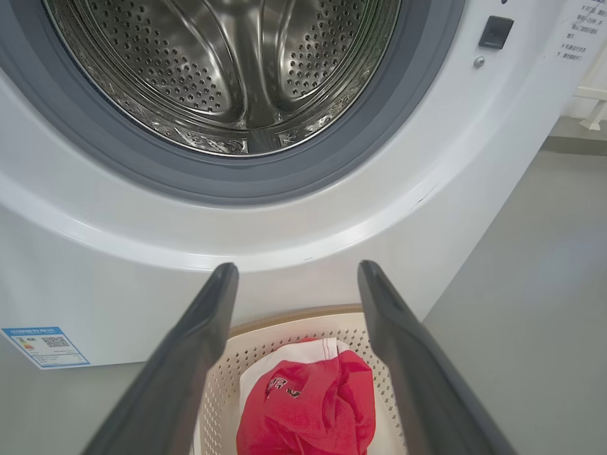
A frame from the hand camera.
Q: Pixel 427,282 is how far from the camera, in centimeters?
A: 43.9
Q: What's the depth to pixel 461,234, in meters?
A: 0.379
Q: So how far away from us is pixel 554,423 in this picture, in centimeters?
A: 47.7
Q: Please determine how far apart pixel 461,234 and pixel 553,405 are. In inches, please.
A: 15.5
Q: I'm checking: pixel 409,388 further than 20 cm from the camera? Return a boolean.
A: False
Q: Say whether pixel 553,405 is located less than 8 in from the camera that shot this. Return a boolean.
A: False
